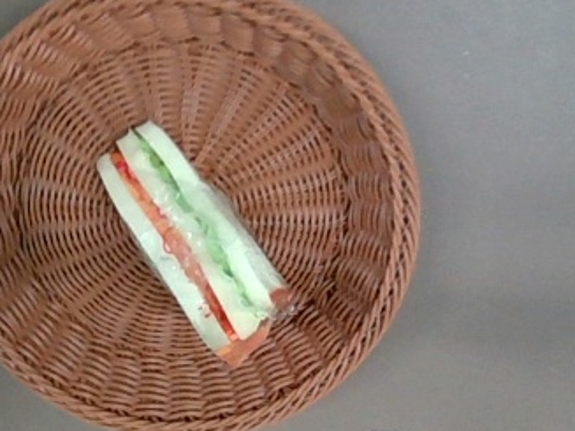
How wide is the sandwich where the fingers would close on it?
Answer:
About 2.2 inches.
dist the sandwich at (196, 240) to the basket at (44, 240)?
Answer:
About 5.4 inches.
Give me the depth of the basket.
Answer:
About 18.1 inches.
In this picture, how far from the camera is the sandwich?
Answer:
About 14.7 inches.
